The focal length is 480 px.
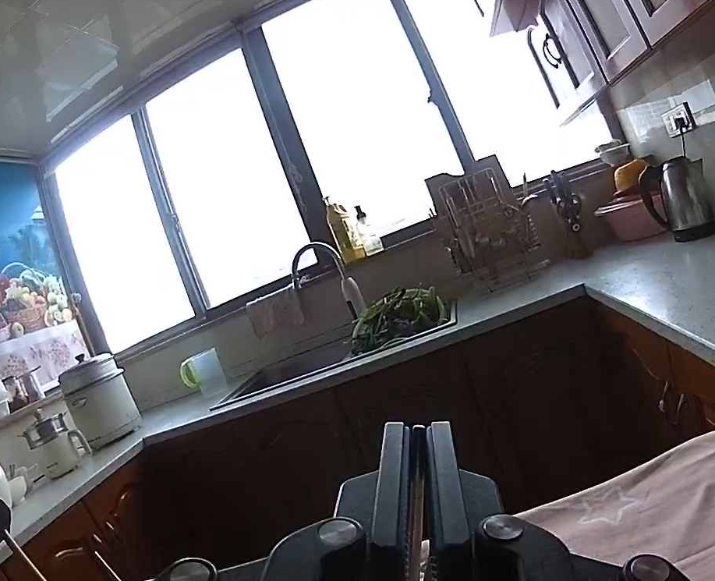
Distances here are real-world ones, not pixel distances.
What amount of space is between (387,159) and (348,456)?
1.194m

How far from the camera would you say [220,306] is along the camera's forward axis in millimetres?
2106

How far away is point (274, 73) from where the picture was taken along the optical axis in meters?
1.962

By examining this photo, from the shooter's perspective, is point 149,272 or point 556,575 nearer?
point 556,575

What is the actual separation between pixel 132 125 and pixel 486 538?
8.244ft

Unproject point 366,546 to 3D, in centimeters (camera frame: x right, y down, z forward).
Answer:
(0.1, 4.4, 7.5)

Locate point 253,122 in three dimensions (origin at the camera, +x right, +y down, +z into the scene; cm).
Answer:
(-47.7, -74.5, 202.3)

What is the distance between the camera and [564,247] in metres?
1.472

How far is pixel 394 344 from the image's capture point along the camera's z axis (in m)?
1.288

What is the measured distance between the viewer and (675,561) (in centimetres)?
26.8

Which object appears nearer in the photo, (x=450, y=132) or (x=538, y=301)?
(x=538, y=301)

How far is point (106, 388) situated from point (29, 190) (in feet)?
4.327

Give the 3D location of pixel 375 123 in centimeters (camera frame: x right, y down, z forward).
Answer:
(6.4, -69.6, 192.3)

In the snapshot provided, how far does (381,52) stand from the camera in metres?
1.885

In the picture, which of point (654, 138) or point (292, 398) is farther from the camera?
point (654, 138)

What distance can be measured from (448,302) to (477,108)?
83.9 centimetres

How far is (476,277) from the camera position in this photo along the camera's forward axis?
1567 millimetres

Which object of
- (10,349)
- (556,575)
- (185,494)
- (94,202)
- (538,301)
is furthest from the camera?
(94,202)

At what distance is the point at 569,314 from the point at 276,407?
0.825m

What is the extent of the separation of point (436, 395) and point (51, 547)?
111.2 cm

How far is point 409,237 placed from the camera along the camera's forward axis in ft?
6.151

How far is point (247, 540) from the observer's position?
139.0 centimetres

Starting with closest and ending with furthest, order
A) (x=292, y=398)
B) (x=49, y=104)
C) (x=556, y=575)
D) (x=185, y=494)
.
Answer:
(x=556, y=575)
(x=292, y=398)
(x=185, y=494)
(x=49, y=104)
